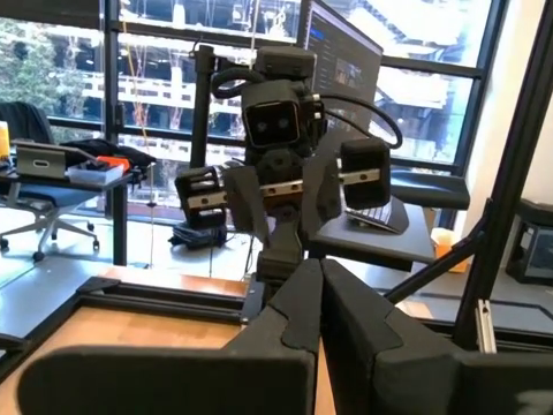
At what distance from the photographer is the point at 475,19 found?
306.5 cm

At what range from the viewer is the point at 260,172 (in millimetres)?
337

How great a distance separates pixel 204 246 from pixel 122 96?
5.053ft

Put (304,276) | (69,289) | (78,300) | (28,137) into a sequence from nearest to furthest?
(304,276), (78,300), (69,289), (28,137)

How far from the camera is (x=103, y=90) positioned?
3300 millimetres

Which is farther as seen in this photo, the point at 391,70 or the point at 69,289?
the point at 391,70

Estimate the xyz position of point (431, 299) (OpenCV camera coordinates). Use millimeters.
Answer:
(1103, 651, 2605)

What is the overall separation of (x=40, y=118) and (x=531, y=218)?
3.937 meters

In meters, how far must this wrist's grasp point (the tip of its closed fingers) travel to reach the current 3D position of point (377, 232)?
1.052

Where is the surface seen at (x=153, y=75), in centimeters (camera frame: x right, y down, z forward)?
(-106.4, -114.7, 326.6)

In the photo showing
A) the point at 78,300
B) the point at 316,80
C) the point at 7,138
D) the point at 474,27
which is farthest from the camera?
the point at 474,27

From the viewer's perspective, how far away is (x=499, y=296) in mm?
2745

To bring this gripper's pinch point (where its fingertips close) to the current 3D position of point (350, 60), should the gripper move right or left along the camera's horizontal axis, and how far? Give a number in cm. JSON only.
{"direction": "right", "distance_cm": 20.4}

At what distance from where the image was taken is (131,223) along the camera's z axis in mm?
3281

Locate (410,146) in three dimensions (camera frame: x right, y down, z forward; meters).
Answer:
(1.227, -0.552, 3.370)

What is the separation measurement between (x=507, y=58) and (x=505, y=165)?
2689 millimetres

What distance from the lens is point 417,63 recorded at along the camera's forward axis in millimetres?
3163

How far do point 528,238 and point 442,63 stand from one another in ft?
5.419

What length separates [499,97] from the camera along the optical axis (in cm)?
278.2

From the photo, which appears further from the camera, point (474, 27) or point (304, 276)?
point (474, 27)

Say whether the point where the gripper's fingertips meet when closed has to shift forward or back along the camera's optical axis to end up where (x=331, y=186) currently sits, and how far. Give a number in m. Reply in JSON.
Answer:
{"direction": "forward", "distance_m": 0.206}

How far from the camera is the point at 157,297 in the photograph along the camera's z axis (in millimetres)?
740

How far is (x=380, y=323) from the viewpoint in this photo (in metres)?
0.066

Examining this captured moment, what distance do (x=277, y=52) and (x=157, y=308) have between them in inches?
21.07

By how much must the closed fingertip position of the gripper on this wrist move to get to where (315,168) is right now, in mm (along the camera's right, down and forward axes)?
(20, -53, 209)

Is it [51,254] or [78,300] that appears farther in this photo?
[51,254]

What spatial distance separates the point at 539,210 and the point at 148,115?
338.8cm
